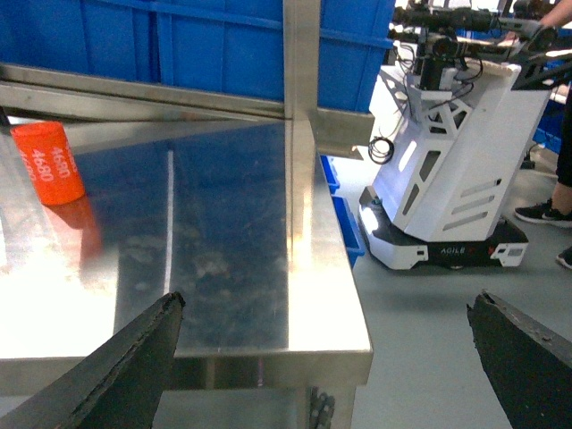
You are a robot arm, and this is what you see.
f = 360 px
Q: Relative to where the hand is now, is the orange capacitor left or right? Answer in a sentence.
A: With the gripper as reference, the orange capacitor sits to the left.
Q: How far in front of the end effector tip, along its axis, is the orange capacitor in centimetres? Answer in a sentence.
A: The fingertips would draw level with the orange capacitor after a forward move of 28.0 centimeters.
